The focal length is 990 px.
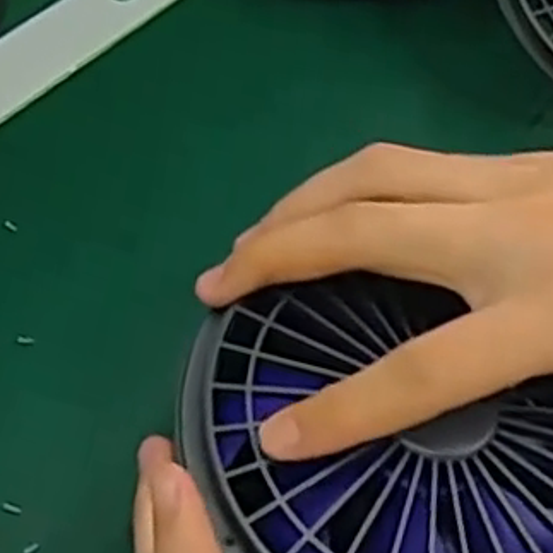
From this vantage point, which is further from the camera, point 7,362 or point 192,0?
point 192,0

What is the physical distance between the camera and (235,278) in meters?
0.288

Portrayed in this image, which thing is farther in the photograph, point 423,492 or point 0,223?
point 0,223

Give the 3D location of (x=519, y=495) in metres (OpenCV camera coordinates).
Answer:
(0.063, 0.056, 0.272)

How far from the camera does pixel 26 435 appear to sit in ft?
1.120

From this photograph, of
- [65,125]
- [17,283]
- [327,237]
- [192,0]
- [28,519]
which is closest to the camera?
[327,237]

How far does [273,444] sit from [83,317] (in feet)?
0.424

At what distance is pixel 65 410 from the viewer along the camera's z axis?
0.351 metres

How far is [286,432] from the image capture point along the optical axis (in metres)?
0.266

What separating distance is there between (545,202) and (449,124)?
0.661 feet

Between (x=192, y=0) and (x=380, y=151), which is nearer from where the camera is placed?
(x=380, y=151)

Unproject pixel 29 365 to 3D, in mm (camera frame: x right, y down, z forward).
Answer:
(-87, 31, 354)

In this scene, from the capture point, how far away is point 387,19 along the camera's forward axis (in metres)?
0.475

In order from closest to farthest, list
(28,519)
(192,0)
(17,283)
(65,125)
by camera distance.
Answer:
(28,519) → (17,283) → (65,125) → (192,0)

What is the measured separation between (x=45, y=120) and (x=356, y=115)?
0.494ft

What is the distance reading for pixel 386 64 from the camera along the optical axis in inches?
18.63

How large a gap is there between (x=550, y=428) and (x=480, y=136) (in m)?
0.215

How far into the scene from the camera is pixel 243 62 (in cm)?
47.7

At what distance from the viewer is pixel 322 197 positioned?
28.9 cm

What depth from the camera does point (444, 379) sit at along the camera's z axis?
0.255m

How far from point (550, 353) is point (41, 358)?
7.16 inches

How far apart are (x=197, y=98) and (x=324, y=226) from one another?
0.644 ft

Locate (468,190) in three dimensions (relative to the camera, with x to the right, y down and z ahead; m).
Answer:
(0.054, -0.024, 0.282)
